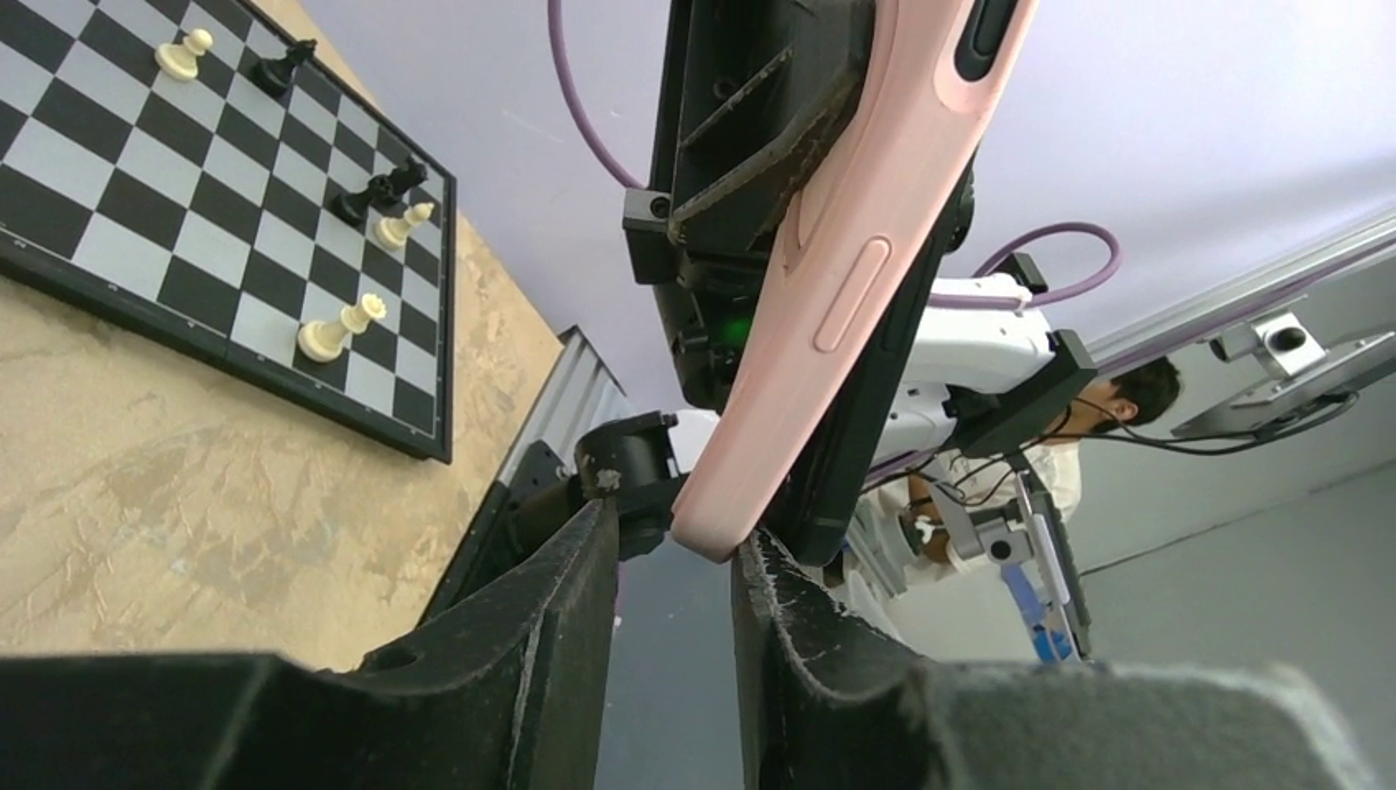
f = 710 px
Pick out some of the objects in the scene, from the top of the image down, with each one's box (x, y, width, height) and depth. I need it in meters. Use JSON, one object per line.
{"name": "black and white chessboard", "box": [0, 0, 456, 462], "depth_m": 0.374}
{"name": "pink smartphone", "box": [672, 0, 365, 561], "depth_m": 0.091}
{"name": "white chess piece", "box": [155, 28, 59, 54], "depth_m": 0.423}
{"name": "black chess piece", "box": [249, 40, 69, 59], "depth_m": 0.490}
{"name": "black chess piece", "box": [387, 158, 41, 43], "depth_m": 0.542}
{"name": "black chess piece", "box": [328, 176, 62, 51], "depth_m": 0.502}
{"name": "white chess piece", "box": [375, 202, 60, 48], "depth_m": 0.527}
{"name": "white chess piece", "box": [296, 295, 91, 67], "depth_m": 0.419}

